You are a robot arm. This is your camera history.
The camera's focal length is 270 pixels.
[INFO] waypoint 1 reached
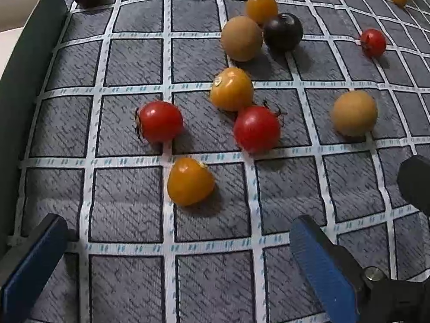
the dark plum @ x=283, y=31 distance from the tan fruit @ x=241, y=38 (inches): 1
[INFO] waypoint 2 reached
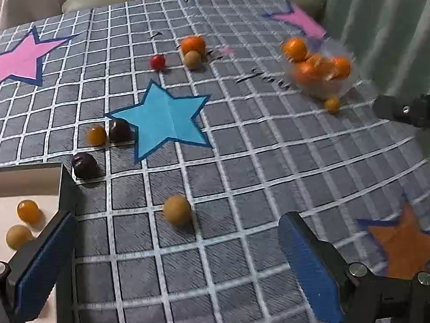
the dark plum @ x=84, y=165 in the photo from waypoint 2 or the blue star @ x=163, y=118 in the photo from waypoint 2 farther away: blue star
